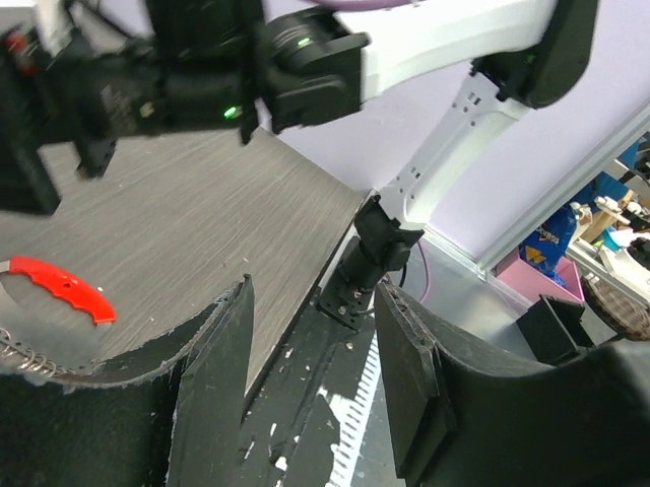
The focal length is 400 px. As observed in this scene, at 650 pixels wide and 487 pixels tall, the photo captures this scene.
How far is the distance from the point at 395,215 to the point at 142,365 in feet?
1.520

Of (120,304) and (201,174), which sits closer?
(120,304)

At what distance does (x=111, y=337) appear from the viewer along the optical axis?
38.7 centimetres

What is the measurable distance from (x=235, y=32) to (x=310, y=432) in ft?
1.234

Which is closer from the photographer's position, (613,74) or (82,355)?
(82,355)

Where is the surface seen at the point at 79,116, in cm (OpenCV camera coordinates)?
(-15.7, -8.3, 25.2)

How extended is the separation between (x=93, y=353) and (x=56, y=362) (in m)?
0.030

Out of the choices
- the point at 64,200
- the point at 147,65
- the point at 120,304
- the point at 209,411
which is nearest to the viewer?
the point at 209,411

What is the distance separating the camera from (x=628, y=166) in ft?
2.650

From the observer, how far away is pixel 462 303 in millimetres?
746

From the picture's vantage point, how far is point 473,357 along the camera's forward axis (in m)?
0.077

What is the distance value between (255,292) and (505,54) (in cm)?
38.7

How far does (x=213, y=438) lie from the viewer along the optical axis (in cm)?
8.7

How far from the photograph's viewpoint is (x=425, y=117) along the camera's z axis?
0.763 metres

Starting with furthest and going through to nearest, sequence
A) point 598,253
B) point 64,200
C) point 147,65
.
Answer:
point 598,253, point 64,200, point 147,65

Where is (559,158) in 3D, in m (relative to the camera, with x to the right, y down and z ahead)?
(0.430, -0.160, 0.729)

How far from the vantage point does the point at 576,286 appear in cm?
87.4

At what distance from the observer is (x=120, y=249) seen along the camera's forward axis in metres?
0.463

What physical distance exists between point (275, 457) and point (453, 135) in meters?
0.388

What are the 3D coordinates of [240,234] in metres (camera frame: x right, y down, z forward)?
(-0.124, -0.016, 0.579)

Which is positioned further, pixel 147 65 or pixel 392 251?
pixel 392 251

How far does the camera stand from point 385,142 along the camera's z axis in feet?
2.662

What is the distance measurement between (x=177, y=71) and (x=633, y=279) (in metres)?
1.455
